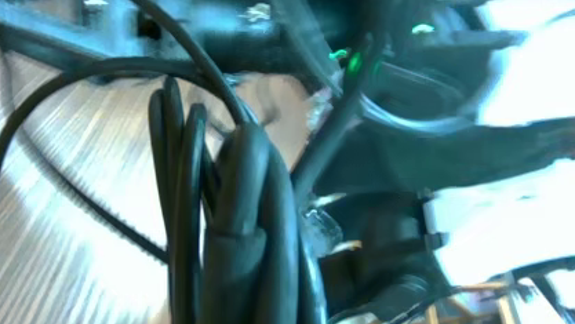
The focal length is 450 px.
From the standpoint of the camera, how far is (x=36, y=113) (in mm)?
300

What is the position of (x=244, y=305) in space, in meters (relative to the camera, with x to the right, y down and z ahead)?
(-0.007, 0.022, 0.068)

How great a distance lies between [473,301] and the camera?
2.40 m

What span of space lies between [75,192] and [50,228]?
0.112ft

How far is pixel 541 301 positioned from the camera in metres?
1.48

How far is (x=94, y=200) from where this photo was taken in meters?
0.31

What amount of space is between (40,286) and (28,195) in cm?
5.9

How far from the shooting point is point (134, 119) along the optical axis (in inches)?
14.90

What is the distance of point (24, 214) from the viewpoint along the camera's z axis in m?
0.26

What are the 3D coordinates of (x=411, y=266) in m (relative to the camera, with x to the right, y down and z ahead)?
(0.092, 0.079, 0.345)

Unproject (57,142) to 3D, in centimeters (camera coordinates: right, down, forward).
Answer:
(-16.4, -1.4, 30.3)

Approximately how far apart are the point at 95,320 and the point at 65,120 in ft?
0.48

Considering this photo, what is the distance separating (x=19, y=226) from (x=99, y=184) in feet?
0.24

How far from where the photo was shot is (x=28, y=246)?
253mm

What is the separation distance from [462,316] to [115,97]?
7.977 feet

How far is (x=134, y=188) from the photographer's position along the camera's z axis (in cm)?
34.4

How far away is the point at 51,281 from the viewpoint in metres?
0.26
